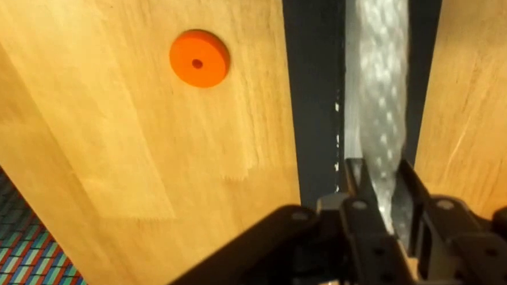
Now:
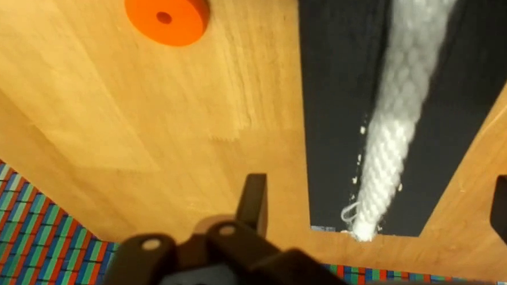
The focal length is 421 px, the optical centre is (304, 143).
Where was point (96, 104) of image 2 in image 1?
[131, 148]
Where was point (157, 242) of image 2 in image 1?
on the gripper
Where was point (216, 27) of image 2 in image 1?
[234, 72]
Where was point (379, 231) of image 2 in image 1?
hidden
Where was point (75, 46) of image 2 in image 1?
[124, 95]
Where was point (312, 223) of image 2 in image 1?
hidden
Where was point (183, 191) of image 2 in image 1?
[195, 241]
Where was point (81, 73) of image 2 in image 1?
[124, 119]
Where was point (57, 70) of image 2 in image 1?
[106, 117]
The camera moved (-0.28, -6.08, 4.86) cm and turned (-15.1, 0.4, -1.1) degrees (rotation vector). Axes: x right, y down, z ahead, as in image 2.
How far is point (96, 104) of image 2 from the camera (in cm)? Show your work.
Same point in image 1: (131, 148)
Lens distortion: small
Corrected for the turn = (131, 148) rotated by (15.1, -0.4, 1.1) degrees = (123, 31)
Shift in y = 31 - 104 = -73 px
Pixels from centre = 31 - 143 = -112 px
Depth = (focal length * move down - pixels from centre * move ahead) / shift = (421 * (-6.08) - (-112) * 4.86) / (-73) = (-2559.68 - (-544.32)) / (-73) = -2015.36 / (-73) = 27.6 cm
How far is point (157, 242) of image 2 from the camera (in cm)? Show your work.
Same point in image 1: it moves with the camera, so can't triangulate
Depth ~ 10.7 cm
